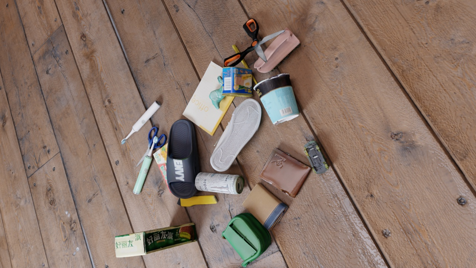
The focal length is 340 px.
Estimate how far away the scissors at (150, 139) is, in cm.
122.1
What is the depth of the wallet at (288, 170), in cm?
96.8
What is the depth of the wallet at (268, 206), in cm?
98.6
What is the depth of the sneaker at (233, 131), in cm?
103.4
